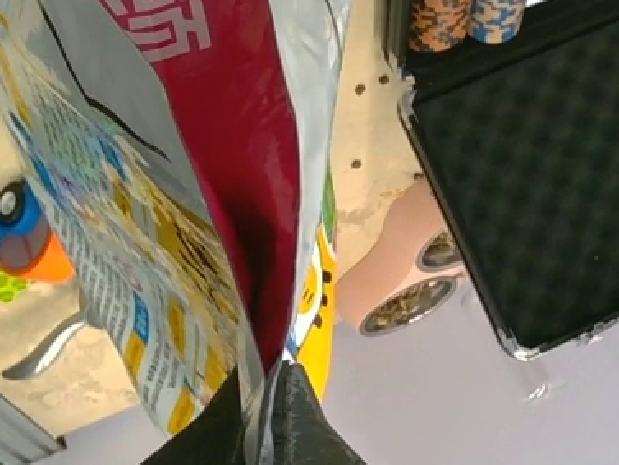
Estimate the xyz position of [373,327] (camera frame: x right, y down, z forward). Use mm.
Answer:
(81, 121, 892)

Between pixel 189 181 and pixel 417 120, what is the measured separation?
39.3cm

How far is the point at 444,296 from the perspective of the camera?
2.950 feet

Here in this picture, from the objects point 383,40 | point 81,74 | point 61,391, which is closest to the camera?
point 81,74

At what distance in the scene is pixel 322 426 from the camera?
0.339 ft

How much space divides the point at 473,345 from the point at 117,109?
905mm

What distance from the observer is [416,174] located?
702mm

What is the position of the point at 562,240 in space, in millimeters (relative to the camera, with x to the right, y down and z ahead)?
(183, 6, 509)

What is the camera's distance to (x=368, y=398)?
3.080ft

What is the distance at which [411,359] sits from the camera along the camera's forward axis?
0.97m

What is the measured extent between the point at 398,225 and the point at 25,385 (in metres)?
0.42

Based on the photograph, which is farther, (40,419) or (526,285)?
(40,419)

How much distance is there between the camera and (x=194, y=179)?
5.04 inches

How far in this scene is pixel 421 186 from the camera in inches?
27.82

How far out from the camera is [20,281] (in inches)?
19.25

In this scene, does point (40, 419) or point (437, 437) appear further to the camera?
point (437, 437)

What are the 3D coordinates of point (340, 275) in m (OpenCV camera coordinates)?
(0.037, 0.051, 0.837)

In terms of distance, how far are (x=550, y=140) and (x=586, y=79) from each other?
56mm

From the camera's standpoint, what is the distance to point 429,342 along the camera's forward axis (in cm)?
98.2

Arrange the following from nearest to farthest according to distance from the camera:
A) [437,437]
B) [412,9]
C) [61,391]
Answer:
[412,9]
[61,391]
[437,437]

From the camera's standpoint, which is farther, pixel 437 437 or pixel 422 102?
pixel 437 437

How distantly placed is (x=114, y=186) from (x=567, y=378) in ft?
3.04

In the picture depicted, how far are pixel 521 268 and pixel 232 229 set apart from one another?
413 millimetres
